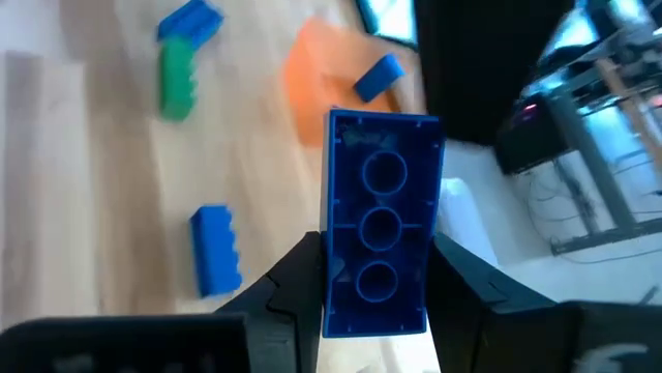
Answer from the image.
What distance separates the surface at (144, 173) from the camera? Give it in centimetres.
Its depth is about 25.7 centimeters.
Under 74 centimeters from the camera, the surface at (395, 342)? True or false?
True.
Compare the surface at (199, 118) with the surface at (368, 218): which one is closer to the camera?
The surface at (368, 218) is closest.
